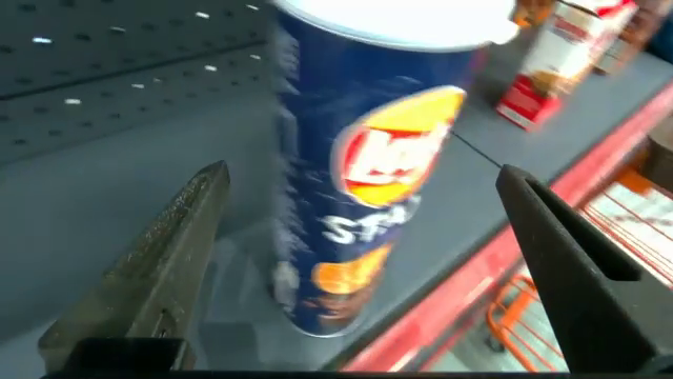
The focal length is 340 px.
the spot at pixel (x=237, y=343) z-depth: 20.9 centimeters.
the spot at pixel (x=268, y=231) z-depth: 26.7 centimeters.
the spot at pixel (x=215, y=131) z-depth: 33.4 centimeters.
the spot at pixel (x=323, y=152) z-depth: 10.9 centimeters.
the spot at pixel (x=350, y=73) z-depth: 8.7 centimeters.
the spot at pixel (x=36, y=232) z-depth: 24.0 centimeters.
